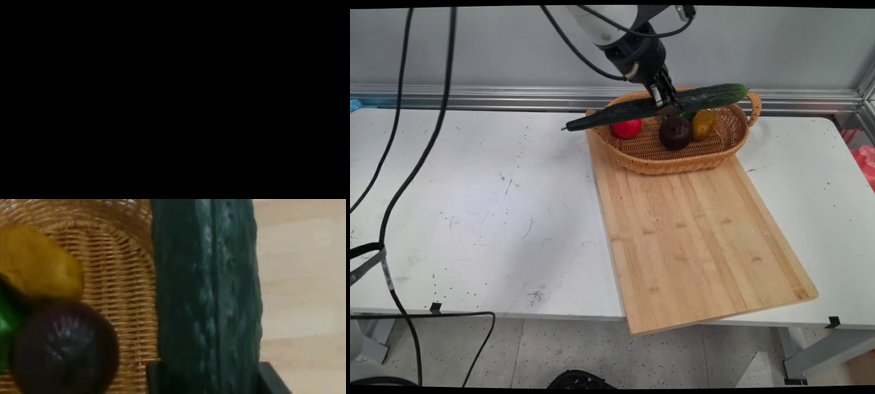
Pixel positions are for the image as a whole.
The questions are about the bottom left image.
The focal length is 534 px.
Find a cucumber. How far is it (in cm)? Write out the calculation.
Location: (206, 276)
Endpoints: (156, 279), (257, 274)
Span in the image = sqrt((257 - 156)^2 + (279 - 274)^2) = 101 px
Physical span ≈ 3.0 cm
Depth = focal length * physical span / span in the image = 534 * 3.0 / 101 = 15.9 cm
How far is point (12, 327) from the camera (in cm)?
39.7
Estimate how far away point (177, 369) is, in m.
0.153
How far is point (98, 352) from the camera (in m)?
0.377
